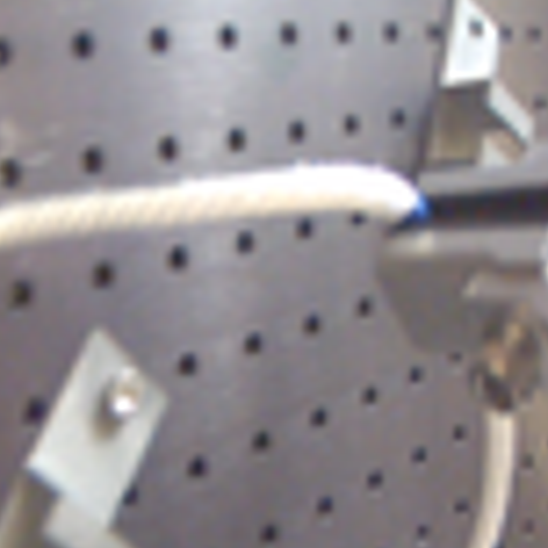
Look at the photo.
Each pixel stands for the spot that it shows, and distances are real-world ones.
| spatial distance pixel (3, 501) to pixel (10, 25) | 9.5 centimeters |
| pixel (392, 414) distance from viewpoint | 27.9 centimeters |
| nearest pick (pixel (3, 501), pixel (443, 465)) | pixel (3, 501) |
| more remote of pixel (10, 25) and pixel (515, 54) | pixel (515, 54) |
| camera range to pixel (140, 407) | 20.7 centimeters |
